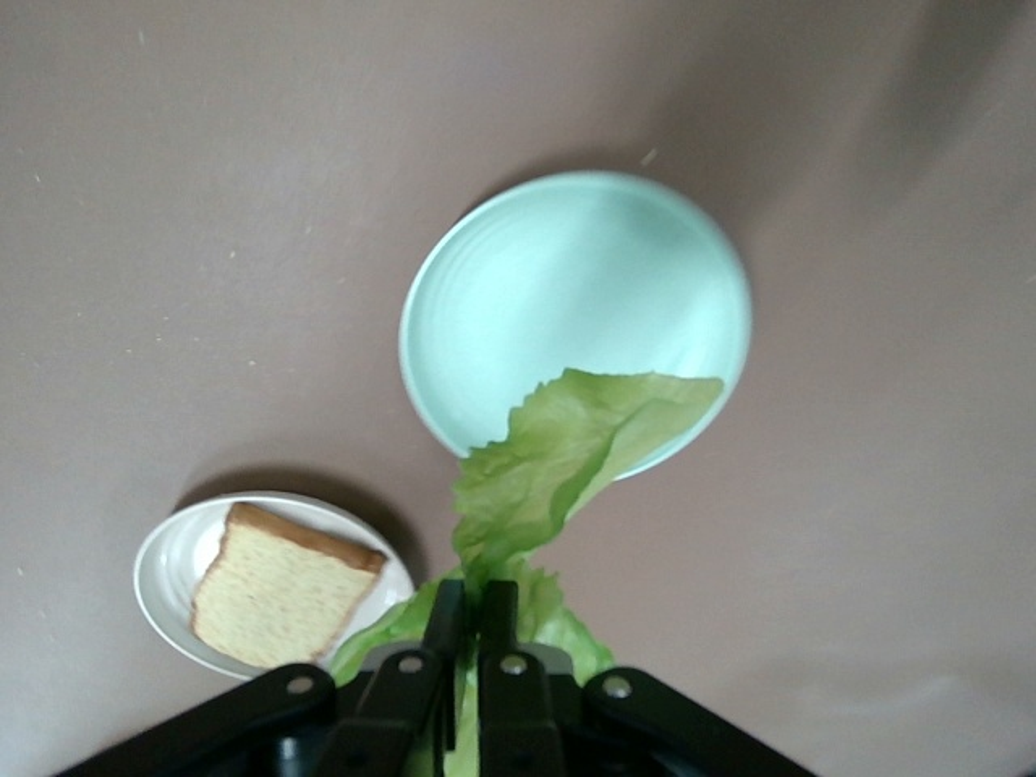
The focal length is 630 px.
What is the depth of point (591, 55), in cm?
30.7
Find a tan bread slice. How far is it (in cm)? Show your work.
Pixel: (285, 583)
Opposite edges: (211, 565), (347, 621)
Span in the image = √((347 − 211)² + (621 − 565)²) = 147 px
Real span ≈ 10.5 cm
Distance from the camera = focal length × real span ÷ span in the image = 630 × 10.5 ÷ 147 = 45.0 cm
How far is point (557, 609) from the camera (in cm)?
15.6
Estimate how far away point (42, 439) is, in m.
0.409
